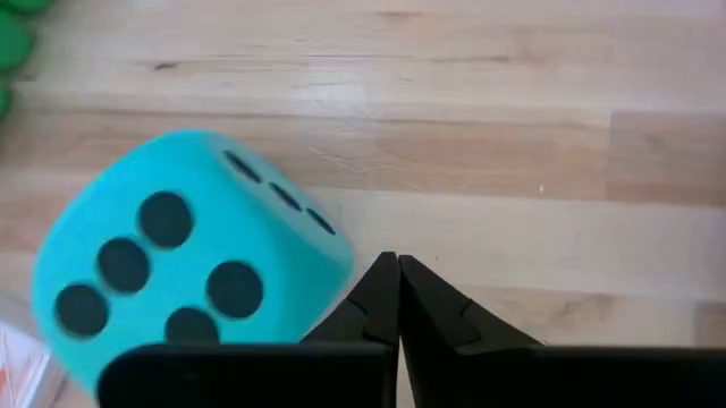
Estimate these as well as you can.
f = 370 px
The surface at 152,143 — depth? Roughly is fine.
about 11cm
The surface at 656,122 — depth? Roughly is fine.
about 17cm
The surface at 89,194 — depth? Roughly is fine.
about 11cm
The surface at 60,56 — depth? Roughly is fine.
about 19cm
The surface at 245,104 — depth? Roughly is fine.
about 18cm
